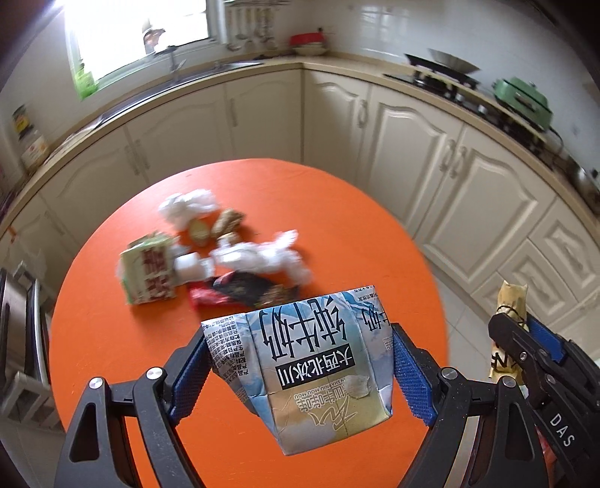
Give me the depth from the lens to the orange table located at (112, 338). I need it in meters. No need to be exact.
Roughly 0.24 m from the viewpoint.
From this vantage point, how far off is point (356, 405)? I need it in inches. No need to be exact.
I'd estimate 3 in.
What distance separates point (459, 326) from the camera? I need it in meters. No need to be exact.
Estimated at 0.94 m.
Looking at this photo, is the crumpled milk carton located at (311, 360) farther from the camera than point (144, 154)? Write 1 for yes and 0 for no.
0
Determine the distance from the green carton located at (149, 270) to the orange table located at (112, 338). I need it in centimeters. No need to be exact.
Somewhere around 13 cm.
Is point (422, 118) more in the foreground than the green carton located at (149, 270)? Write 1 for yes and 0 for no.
0
